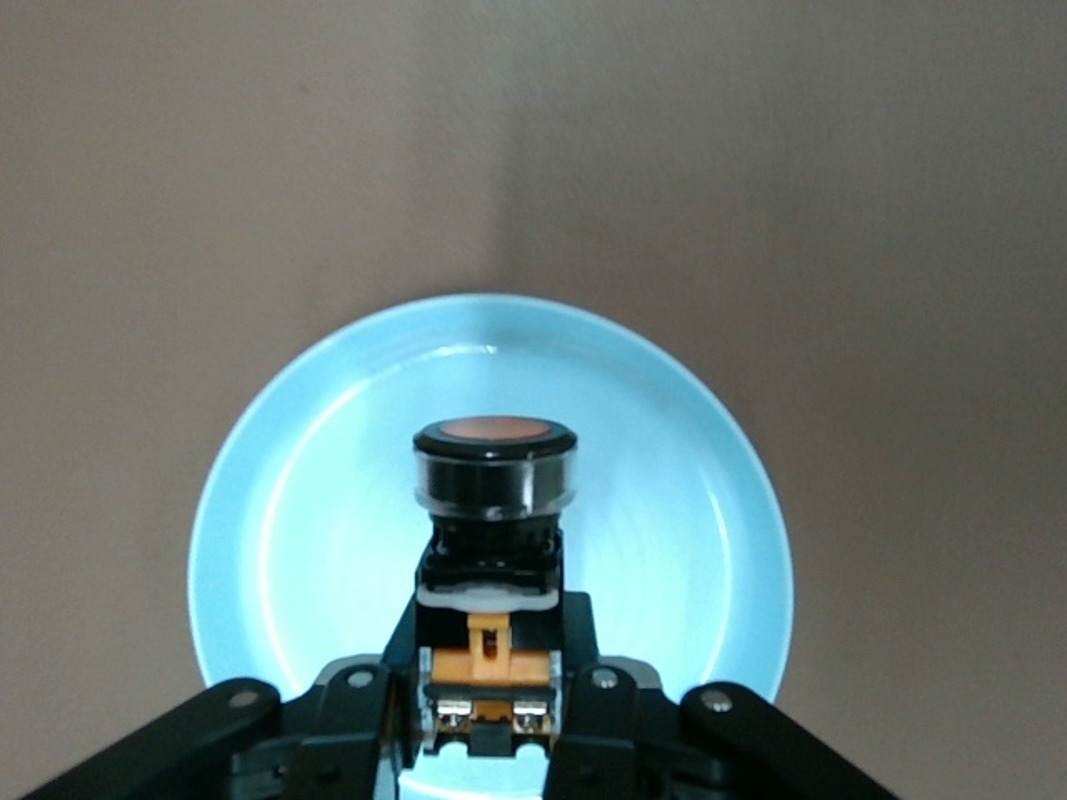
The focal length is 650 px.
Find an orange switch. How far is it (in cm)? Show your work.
Pixel: (494, 470)
Edges: (419, 584), (561, 584)
Apparent size = 561 - 419 = 142 px
True size ≈ 2.7 cm
Depth = focal length * true size / apparent size = 650 * 2.7 / 142 = 12.4 cm
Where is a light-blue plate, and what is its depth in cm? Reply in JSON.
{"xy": [300, 519], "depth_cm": 20.8}
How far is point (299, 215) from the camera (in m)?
0.211
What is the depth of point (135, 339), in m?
0.216
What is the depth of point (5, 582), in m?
0.224
